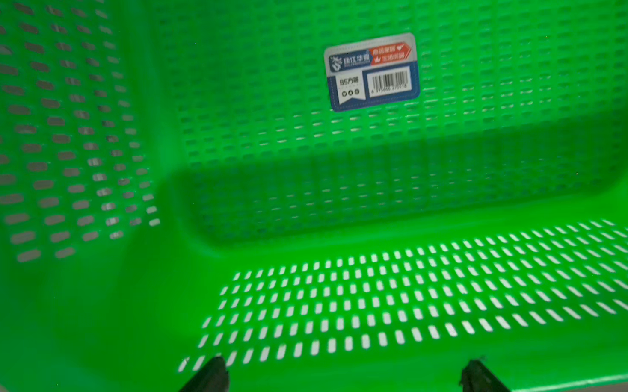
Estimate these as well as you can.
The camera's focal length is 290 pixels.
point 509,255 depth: 15.0 cm.
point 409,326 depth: 12.6 cm.
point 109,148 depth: 16.4 cm.
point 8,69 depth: 12.9 cm.
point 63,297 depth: 13.2 cm.
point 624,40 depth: 15.5 cm.
